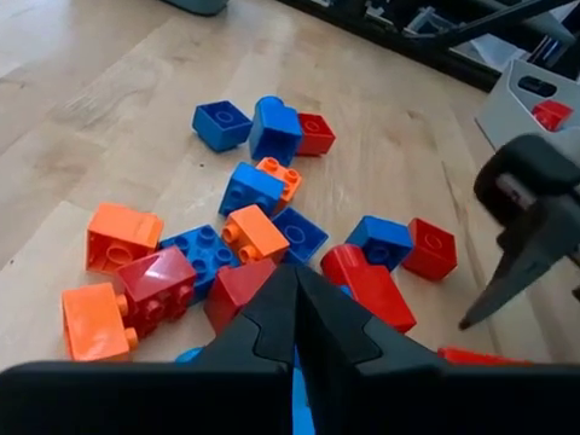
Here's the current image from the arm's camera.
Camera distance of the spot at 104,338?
Approximately 0.140 metres.
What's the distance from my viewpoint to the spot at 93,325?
Approximately 0.141 metres.
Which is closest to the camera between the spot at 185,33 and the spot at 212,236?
The spot at 212,236.
